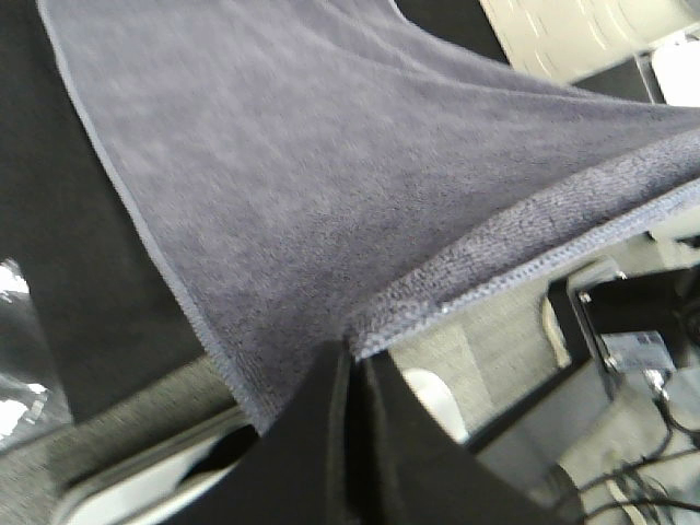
### Is pixel (304, 398) more than 0.06 m from where the picture was taken? Write 1 for yes and 0 for no.
1

### Using depth, how far is pixel (43, 319) from pixel (304, 398)?
0.33 m

### Work out how far pixel (543, 413) is from the camera's viewpoint.
0.53 m

### For this image, determine the depth of pixel (383, 427).
0.08 m

### Would pixel (43, 319) be more than 0.9 m from the camera in this shot? Write 1 for yes and 0 for no.
0

### Say how much deeper pixel (476, 44) sits than pixel (144, 395).
0.22 m

### Could you estimate how far pixel (401, 386) is from the camera?
0.10 m

